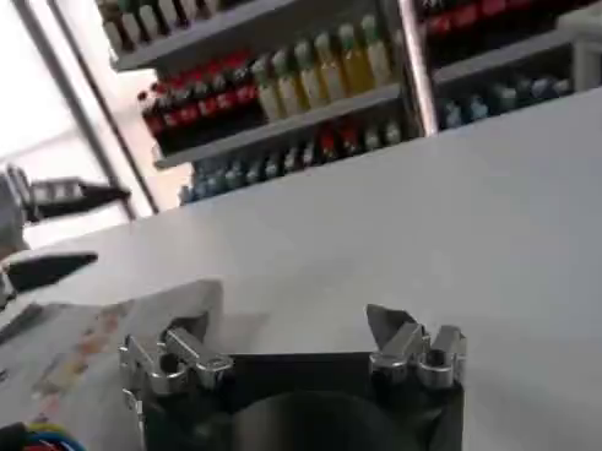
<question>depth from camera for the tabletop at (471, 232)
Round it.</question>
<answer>35 centimetres</answer>
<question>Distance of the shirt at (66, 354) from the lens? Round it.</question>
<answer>37 centimetres</answer>
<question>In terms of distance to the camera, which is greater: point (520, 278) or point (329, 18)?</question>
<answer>point (329, 18)</answer>
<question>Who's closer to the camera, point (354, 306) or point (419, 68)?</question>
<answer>point (354, 306)</answer>
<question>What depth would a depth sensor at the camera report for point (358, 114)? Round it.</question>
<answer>145 centimetres</answer>
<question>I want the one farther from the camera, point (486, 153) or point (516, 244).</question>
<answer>point (486, 153)</answer>
